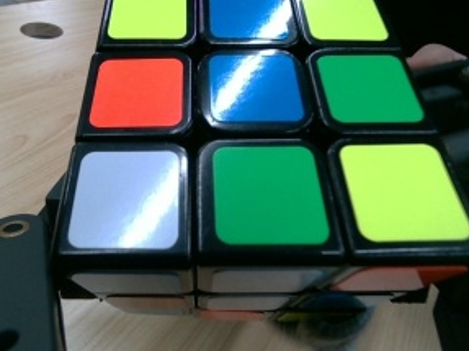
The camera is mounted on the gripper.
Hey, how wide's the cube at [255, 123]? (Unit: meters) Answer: 0.023 meters
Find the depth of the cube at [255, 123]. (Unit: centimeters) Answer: 7.2 centimeters
